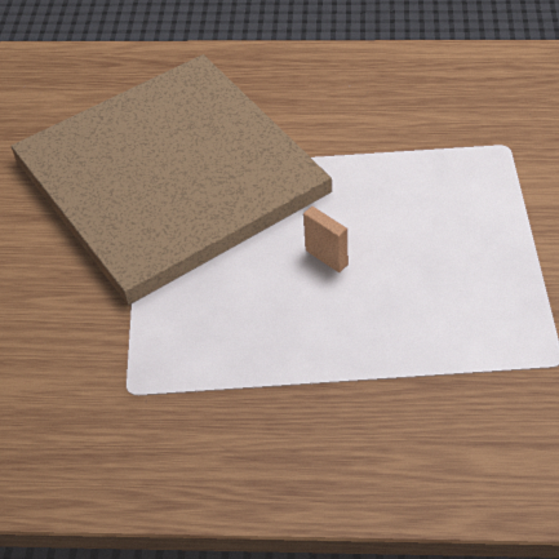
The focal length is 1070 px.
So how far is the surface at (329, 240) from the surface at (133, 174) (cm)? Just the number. 23
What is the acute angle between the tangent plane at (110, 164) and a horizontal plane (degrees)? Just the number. 0
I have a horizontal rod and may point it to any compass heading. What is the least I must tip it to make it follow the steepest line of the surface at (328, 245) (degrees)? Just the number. 90
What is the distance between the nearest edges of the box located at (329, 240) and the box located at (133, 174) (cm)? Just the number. 4
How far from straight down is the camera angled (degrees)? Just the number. 39
